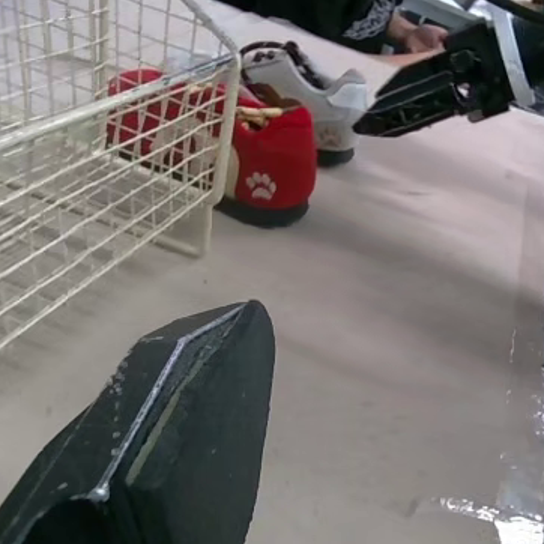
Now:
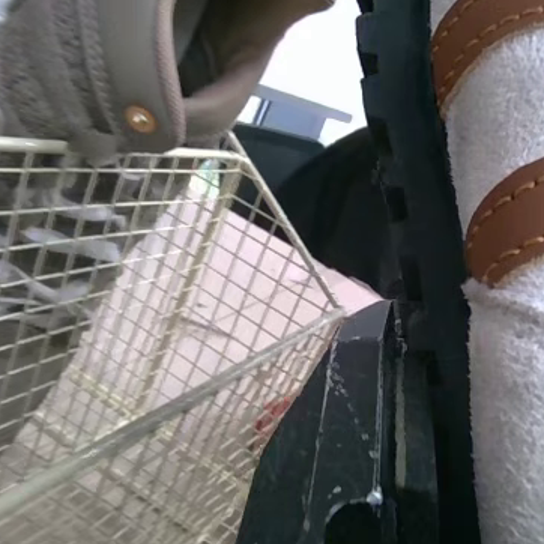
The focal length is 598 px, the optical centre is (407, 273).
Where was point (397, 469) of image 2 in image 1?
on the gripper
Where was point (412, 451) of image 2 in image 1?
on the gripper
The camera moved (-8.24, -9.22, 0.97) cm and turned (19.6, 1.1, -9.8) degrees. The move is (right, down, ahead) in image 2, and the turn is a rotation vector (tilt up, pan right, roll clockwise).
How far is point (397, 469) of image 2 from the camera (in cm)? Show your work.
In image 1: it moves with the camera, so can't triangulate
Estimated depth ≈ 6.0 cm
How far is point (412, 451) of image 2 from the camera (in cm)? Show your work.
In image 1: it moves with the camera, so can't triangulate
Estimated depth ≈ 6.2 cm
